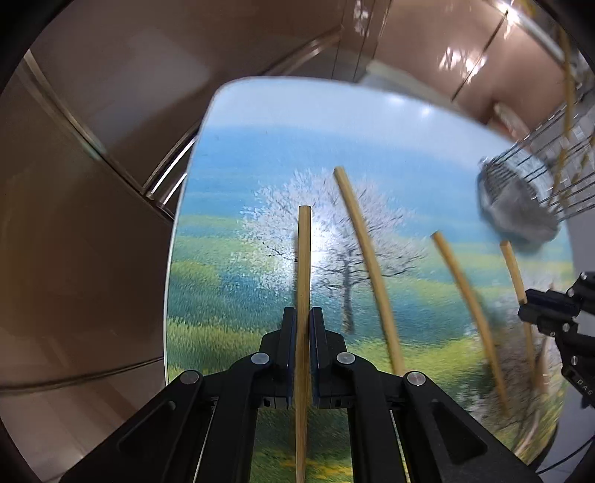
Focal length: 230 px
Input: Distance from the spot at (247, 313) to the spot at (381, 145)? Use cm. Answer in JSON.
Output: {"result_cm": 17.8}
Input: Distance from the spot at (244, 249) to the spot at (330, 388)? Use cm. Answer in JSON.
Output: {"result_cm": 10.8}
Input: Distance from the spot at (318, 161) to the spot at (347, 282)? Use cm. Answer in JSON.
Output: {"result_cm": 9.7}
